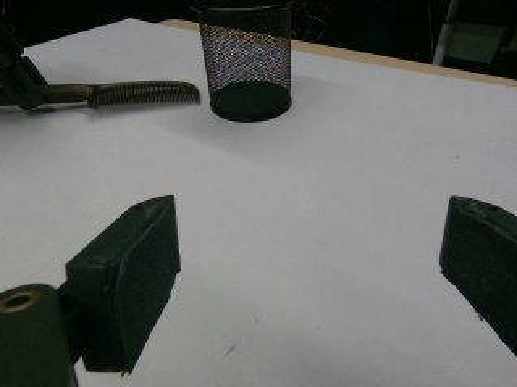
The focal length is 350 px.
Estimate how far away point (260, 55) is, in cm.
29.4
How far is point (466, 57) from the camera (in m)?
1.52
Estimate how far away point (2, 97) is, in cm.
32.9
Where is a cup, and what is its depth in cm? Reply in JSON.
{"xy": [244, 26], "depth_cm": 27.6}
